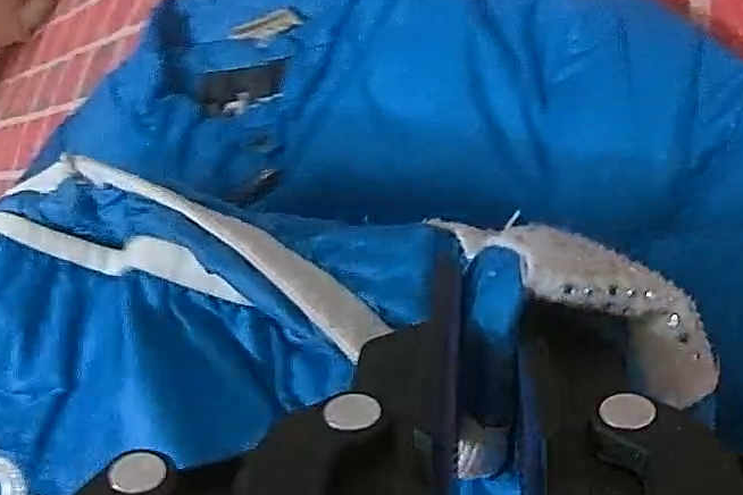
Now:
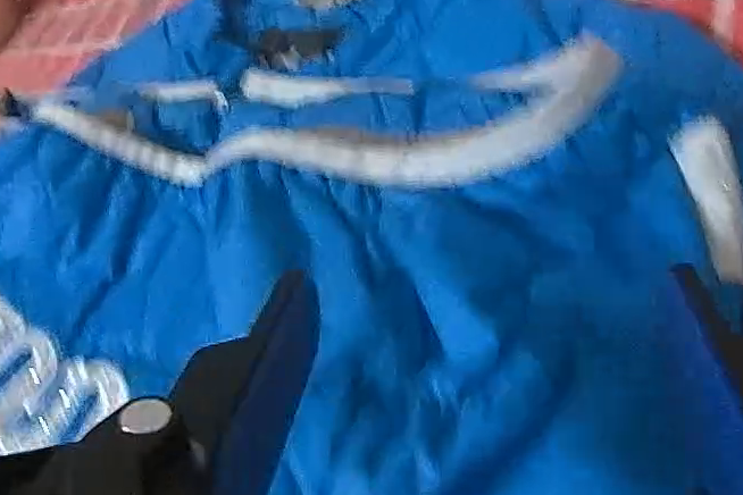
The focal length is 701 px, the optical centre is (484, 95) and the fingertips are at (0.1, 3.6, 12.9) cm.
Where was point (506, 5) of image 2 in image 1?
[447, 11]
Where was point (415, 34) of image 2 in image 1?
[354, 59]
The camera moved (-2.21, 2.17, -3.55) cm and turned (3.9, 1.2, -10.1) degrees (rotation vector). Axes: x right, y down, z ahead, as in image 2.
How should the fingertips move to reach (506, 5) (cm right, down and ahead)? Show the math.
In image 1: (447, 11)
Lens distortion: small
Corrected for the turn = (447, 11) rotated by (-3.9, -1.2, 10.1) degrees = (444, 52)
Parallax in x = 444 - 506 = -62 px
Pixels from centre = 444 - 484 = -40 px
Depth = (focal length × move right - pixels from centre × move ahead) / parallax = (701 × (-2.21) - (-40) × (-3.55)) / (-62) = (-1549.21 - 142) / (-62) = -1691.21 / (-62) = 27.3 cm
Right of the camera = (x - centre x) × depth / focal length = (506 - 484) × 27.3 / 701 = 0.9 cm
Down from the camera = (y - centre y) × depth / focal length = (5 - 95) × 27.3 / 701 = -3.5 cm
Offset = (right, down, depth) - fingertips = (0.9, -3.5, 27.3) - (0.1, 3.6, 12.9) = (0.8, -7.1, 14.4) cm
If I closed now, would that point be between the fingertips? no
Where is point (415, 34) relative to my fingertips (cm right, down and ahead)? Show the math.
In image 1: (354, 59)
Lens distortion: small
Corrected for the turn = (354, 59) rotated by (-3.9, -1.2, 10.1) degrees = (343, 83)
Parallax in x = 343 - 415 = -72 px
Pixels from centre = 343 - 484 = -141 px
Depth = (focal length × move right - pixels from centre × move ahead) / parallax = (701 × (-2.21) - (-141) × (-3.55)) / (-72) = (-1549.21 - 500.55) / (-72) = -2049.76 / (-72) = 28.5 cm
Right of the camera = (x - centre x) × depth / focal length = (415 - 484) × 28.5 / 701 = -2.8 cm
Down from the camera = (y - centre y) × depth / focal length = (34 - 95) × 28.5 / 701 = -2.5 cm
Offset = (right, down, depth) - fingertips = (-2.8, -2.5, 28.5) - (0.1, 3.6, 12.9) = (-2.9, -6.1, 15.6) cm
If I closed now, would that point be between the fingertips? no
